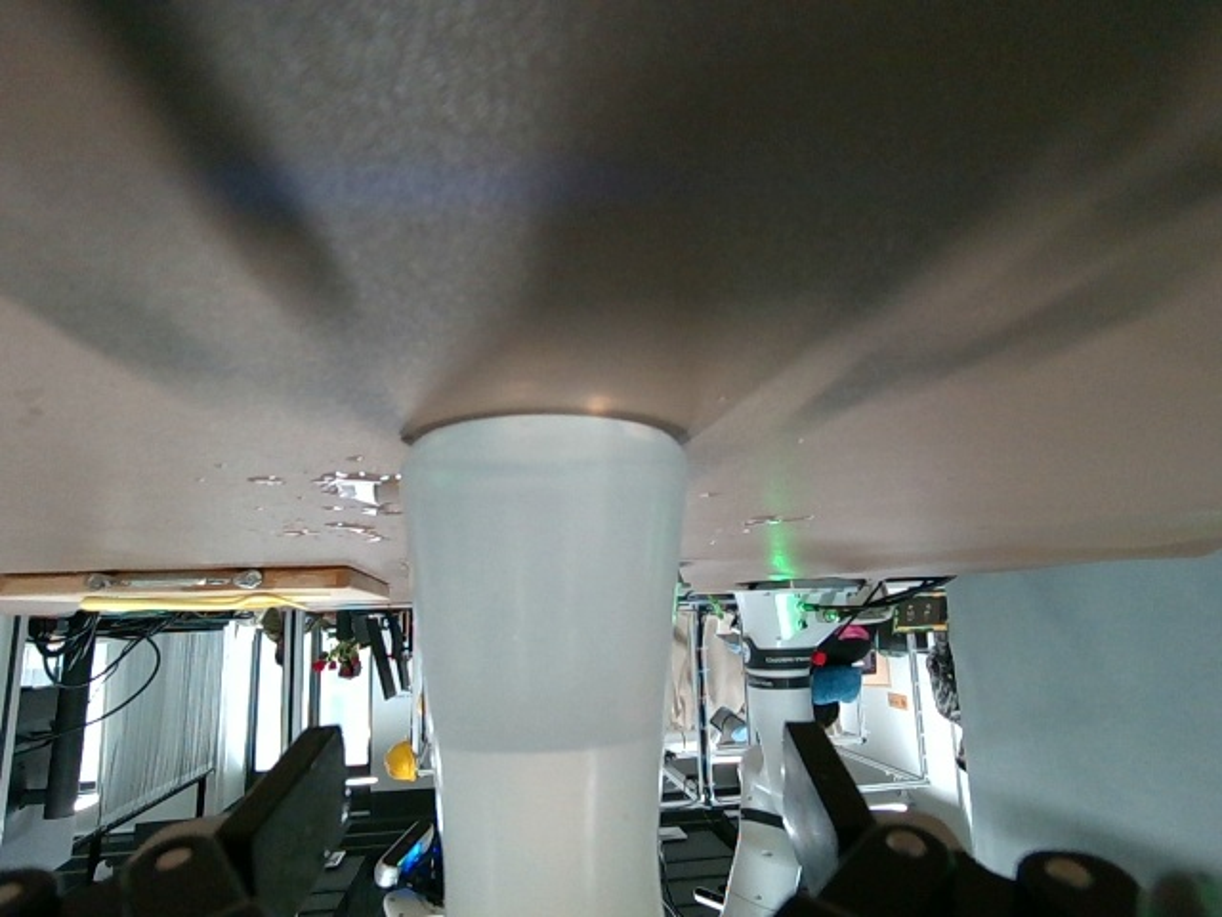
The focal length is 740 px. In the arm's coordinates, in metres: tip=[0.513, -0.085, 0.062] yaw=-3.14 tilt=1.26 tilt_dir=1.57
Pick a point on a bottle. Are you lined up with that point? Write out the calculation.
Bottle: pixel (547, 631)
Spot straight below the gripper: (563, 436)
Gap right in the picture ≈ -0.003 m
Gap up in the picture ≈ 0.014 m (measured parallel to the ground, though from here the point appears below the landing spot)
Picture right, in the arm's axes = (cos(yaw), sin(yaw)) = (cos(-3.14), sin(-3.14)) = (-1.000, -0.002)
Picture up, in the arm's axes = (-sin(yaw), cos(yaw)) = (0.002, -1.000)
Move = gap right × picture right + gap up × picture up = -0.003 × (-1.000, -0.002) + 0.014 × (0.002, -1.000) = (0.003, -0.014) m
Target = tip + move = (0.513, -0.085) + (0.003, -0.014) = (0.516, -0.099) m
Distance to move = √(0.003² + (-0.014)²) = 0.014 m
Lined up (within 0.02 m)? 0.014 < 0.02, so yes
